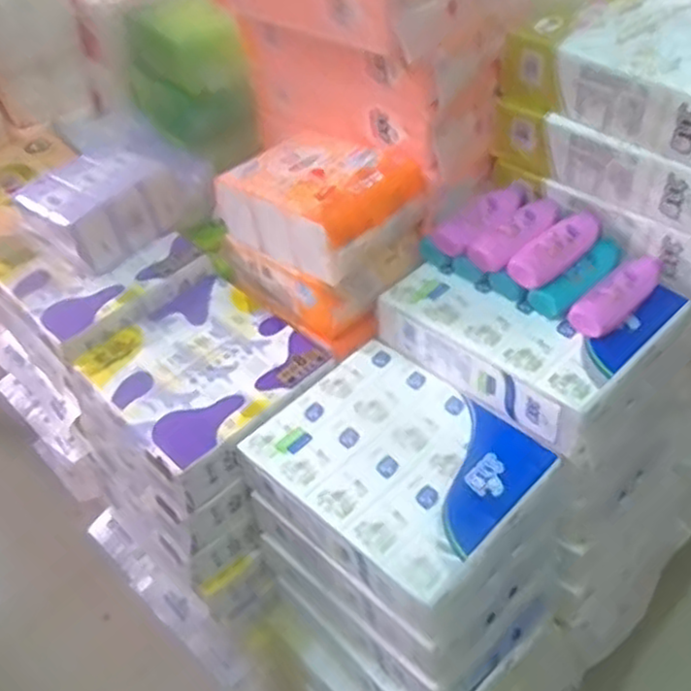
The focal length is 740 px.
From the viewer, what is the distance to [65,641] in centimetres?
172.9

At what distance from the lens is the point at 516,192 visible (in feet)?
3.543

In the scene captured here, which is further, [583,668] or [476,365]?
[583,668]

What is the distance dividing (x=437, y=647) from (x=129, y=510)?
1.752ft

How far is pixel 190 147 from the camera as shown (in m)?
1.382

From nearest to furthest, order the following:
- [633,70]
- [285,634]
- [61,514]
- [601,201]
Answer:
[633,70] → [601,201] → [285,634] → [61,514]

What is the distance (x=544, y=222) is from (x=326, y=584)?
0.569 metres

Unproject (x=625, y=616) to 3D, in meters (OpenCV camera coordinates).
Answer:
(0.443, 0.429, 1.169)

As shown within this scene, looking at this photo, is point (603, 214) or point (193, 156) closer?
point (603, 214)

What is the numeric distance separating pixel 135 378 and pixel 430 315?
42.3cm

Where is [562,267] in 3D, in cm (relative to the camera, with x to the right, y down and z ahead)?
(28.0, -10.1, 95.2)

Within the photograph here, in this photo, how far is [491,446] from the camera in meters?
0.930

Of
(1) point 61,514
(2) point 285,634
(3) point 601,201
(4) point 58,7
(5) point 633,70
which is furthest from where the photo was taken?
(1) point 61,514

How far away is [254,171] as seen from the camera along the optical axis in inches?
40.62

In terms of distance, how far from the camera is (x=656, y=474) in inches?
44.26

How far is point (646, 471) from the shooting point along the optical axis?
1093 millimetres

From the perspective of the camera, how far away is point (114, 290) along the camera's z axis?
1.112 meters

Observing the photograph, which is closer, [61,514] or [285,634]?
[285,634]

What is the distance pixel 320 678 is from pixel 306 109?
2.802 ft

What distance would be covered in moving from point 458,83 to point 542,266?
278 millimetres

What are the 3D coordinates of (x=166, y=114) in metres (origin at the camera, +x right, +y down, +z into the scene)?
(-0.336, -0.434, 1.386)

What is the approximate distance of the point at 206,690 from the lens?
1642mm

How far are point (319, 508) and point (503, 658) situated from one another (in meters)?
0.356
